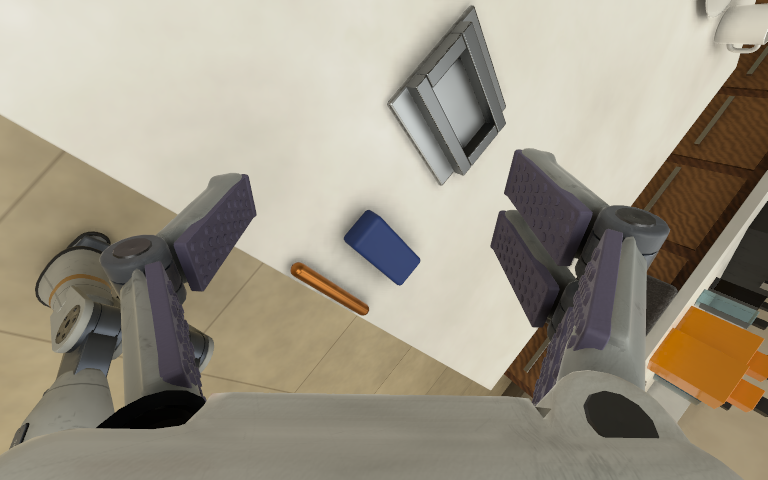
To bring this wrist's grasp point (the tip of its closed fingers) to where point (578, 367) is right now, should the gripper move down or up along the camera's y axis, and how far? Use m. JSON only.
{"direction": "down", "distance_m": 0.033}

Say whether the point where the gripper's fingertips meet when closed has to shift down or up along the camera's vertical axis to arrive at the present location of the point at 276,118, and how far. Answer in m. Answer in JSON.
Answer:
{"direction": "up", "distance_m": 0.097}

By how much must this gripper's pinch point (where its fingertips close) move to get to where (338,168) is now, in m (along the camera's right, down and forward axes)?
(-0.047, -0.065, 0.233)

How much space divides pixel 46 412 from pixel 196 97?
20.65 inches

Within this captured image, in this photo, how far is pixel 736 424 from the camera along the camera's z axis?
2.832 meters

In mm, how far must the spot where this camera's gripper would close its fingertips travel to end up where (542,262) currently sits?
61

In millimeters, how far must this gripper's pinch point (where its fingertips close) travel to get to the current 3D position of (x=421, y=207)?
345

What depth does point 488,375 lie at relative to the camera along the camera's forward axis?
3.026ft

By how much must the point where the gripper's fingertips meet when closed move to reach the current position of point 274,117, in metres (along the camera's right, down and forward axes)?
(-0.096, -0.097, 0.171)

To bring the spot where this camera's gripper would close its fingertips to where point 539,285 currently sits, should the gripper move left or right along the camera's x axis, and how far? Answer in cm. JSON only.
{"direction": "right", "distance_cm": 5.1}

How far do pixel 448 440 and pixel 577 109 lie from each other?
0.713 meters

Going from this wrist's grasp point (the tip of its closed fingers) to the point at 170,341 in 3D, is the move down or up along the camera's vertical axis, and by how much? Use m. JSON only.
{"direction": "down", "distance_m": 0.032}

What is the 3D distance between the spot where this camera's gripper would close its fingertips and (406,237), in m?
0.348

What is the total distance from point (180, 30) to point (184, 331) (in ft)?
0.829

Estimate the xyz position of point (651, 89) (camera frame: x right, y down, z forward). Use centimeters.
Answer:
(60.8, -34.2, 76.1)

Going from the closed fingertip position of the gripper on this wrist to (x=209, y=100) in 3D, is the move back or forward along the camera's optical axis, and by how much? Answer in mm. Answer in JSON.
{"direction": "forward", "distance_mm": 136}

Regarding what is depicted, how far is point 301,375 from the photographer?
1.578m

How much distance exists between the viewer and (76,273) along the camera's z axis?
730 mm

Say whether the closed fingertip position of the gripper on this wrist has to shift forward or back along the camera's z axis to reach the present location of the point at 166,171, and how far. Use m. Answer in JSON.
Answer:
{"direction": "forward", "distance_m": 0.139}

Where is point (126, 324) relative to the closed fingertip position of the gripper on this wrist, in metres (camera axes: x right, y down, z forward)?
(-0.054, 0.031, -0.057)
